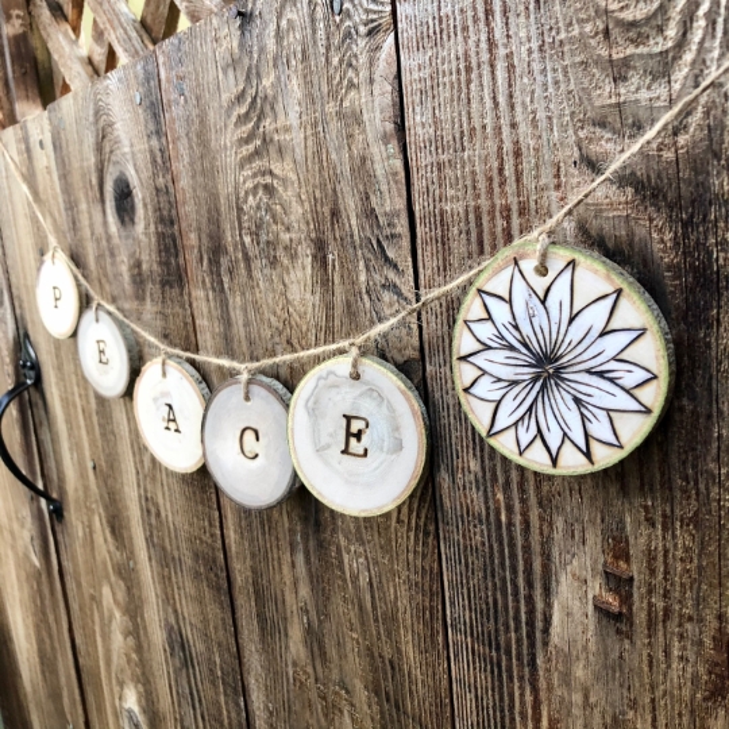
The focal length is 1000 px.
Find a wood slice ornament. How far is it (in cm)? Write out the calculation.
Location: (562, 361)
Edge pixels: (497, 255), (621, 458)
Size in pixels = √((621 - 497)² + (458 - 255)²) = 238 px
Real size ≈ 9.2 cm
Depth = focal length · real size / size in pixels = 1000 · 9.2 / 238 = 38.7 cm
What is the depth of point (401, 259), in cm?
44.5
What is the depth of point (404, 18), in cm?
41.8
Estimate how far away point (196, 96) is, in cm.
52.1
